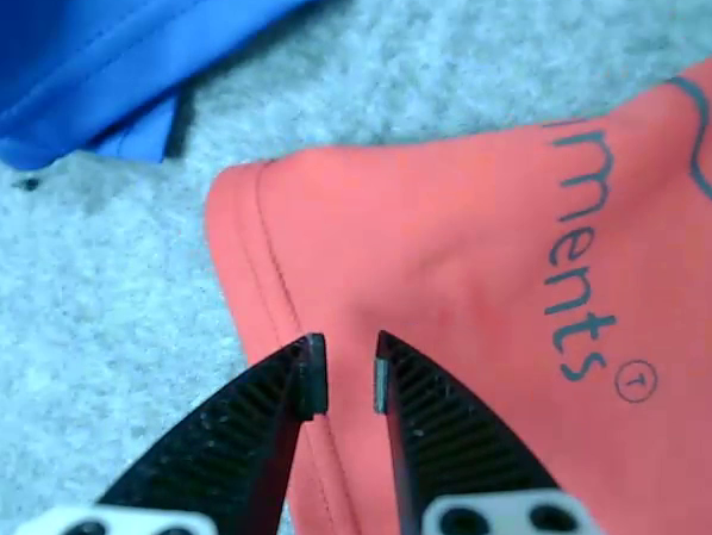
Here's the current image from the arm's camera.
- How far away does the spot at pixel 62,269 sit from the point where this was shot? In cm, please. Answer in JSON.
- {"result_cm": 15.5}
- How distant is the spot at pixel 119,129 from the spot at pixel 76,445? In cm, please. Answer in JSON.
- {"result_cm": 9.5}
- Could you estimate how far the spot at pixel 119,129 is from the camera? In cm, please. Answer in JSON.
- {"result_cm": 14.6}
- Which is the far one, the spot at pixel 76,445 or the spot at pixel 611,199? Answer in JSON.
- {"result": "spot at pixel 76,445"}
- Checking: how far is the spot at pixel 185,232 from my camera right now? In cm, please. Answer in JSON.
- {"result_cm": 15.2}
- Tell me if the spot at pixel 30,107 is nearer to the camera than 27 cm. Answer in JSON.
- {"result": true}
